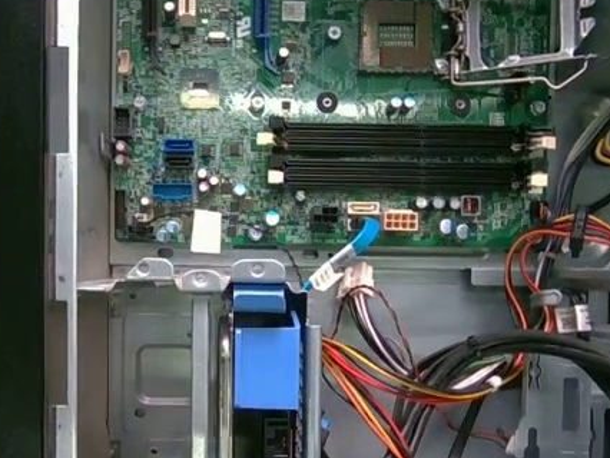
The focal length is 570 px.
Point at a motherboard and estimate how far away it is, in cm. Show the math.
Location: (311, 86)
Edge pixels: (115, 89), (550, 91)
Apparent span = sqrt((550 - 115)**2 + (91 - 89)**2) = 435 px
Physical span ~ 24.8 cm
Depth = focal length * physical span / apparent span = 570 * 24.8 / 435 = 32.5 cm
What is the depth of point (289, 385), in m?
0.185
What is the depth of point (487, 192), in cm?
32.1
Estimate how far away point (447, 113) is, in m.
0.322
